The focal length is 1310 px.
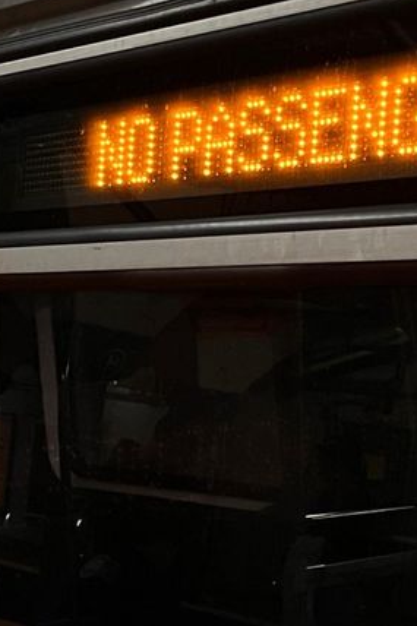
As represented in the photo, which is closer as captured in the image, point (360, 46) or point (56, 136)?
point (360, 46)

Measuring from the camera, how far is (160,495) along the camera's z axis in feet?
6.52

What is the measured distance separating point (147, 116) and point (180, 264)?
258mm

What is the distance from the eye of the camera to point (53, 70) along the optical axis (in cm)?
201

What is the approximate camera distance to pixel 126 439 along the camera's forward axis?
2.05m

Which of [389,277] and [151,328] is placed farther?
[151,328]

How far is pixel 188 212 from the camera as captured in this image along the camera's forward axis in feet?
5.97

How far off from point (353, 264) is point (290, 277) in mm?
102

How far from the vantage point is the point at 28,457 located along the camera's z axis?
7.24ft

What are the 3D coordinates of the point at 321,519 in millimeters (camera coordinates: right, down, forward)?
(153, 281, 1775)

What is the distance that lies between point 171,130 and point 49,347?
47 cm

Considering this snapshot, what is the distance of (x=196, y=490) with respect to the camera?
194cm

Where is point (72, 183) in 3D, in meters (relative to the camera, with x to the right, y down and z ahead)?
(-0.21, -0.20, 2.01)

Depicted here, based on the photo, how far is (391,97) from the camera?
164 centimetres

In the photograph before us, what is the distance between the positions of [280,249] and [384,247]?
16 centimetres

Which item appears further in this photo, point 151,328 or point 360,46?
point 151,328

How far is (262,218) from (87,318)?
1.56 feet

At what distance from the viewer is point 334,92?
170 centimetres

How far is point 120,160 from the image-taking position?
6.41 feet

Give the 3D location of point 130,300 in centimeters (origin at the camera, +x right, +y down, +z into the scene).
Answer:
(-12, -2, 196)

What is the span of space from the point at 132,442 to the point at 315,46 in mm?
695
